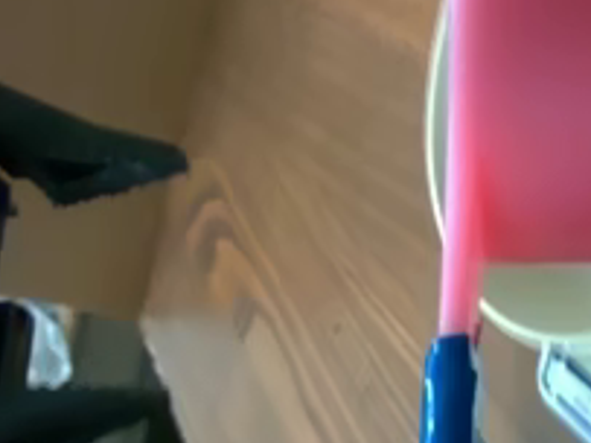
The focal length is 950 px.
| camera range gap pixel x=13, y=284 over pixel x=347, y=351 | 47.7 centimetres |
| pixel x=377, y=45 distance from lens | 61.5 centimetres |
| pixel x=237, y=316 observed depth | 79.5 centimetres |
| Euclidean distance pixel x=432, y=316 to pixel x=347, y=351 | 10.2 centimetres |
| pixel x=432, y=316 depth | 50.0 centimetres |
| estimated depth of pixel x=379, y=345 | 55.1 centimetres |
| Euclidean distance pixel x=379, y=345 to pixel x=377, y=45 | 19.5 centimetres |
